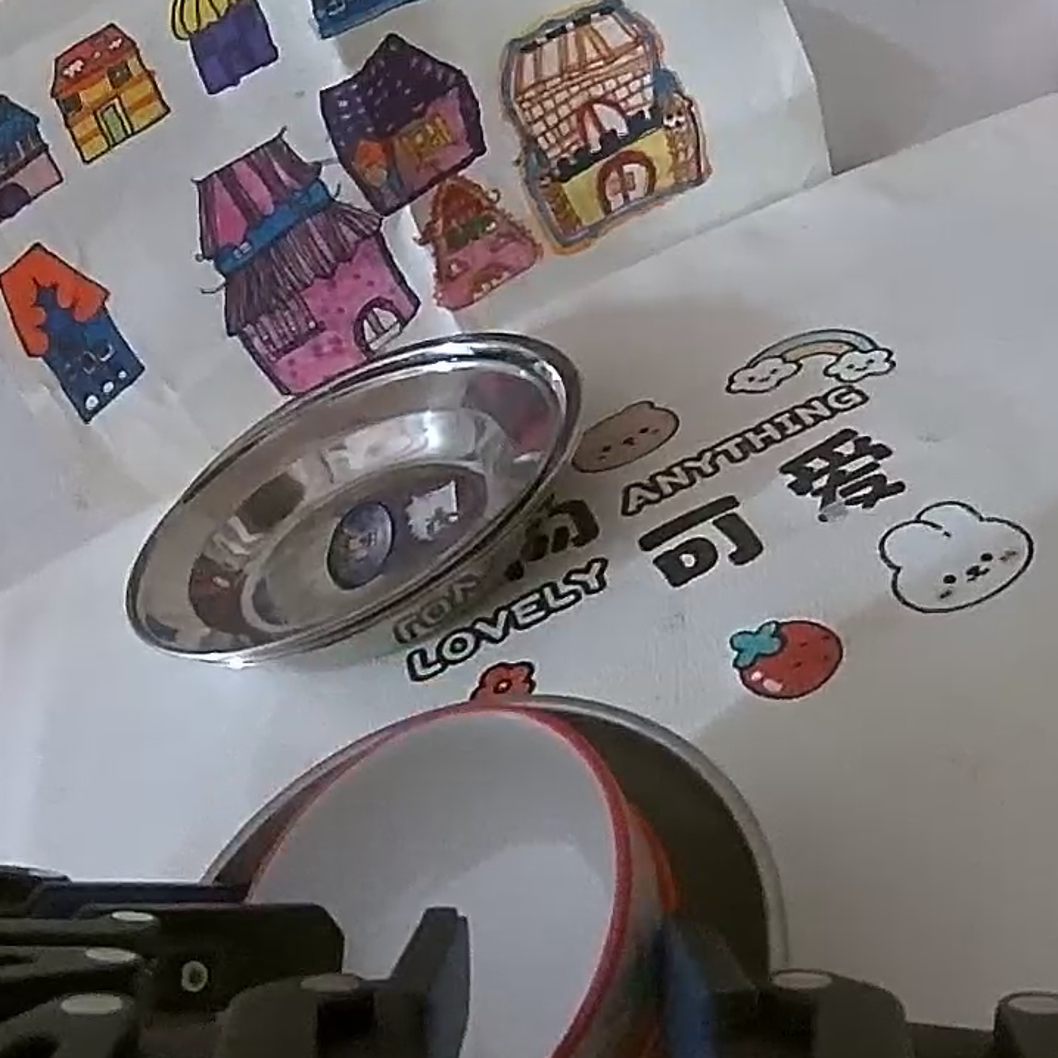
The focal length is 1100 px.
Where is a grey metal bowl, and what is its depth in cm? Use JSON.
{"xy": [383, 503], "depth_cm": 39.3}
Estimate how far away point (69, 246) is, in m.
0.41
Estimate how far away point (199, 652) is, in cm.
32.4
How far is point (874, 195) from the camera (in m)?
0.45
